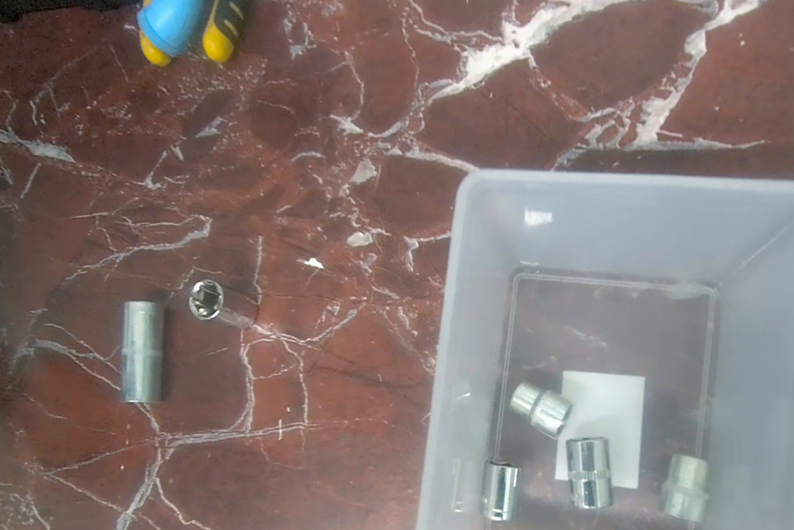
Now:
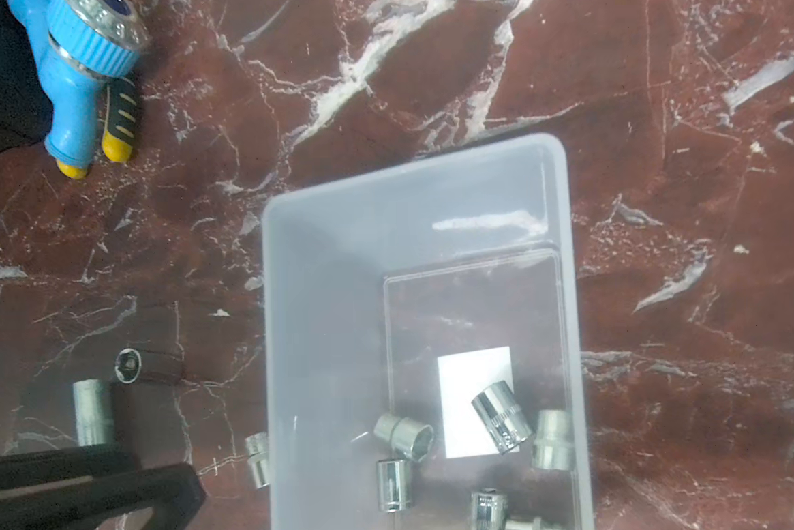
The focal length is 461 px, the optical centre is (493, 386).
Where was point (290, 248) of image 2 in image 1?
[475, 229]
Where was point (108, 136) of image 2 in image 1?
[212, 28]
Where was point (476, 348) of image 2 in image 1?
[609, 372]
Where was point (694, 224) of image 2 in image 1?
out of view
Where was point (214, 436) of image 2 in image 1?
[283, 396]
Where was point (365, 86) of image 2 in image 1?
[528, 56]
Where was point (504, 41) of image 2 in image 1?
[695, 52]
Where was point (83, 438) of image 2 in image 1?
[129, 365]
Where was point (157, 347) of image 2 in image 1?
[228, 282]
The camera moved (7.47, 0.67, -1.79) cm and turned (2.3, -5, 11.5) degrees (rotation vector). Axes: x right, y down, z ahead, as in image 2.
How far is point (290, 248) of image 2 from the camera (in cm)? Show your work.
Same point in image 1: (475, 229)
Lens distortion: small, but non-square pixels can throw off triangulation
Depth by eye ≈ 17.3 cm
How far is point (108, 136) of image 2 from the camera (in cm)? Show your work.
Same point in image 1: (212, 28)
Lens distortion: small, but non-square pixels can throw off triangulation
Depth by eye ≈ 26.8 cm
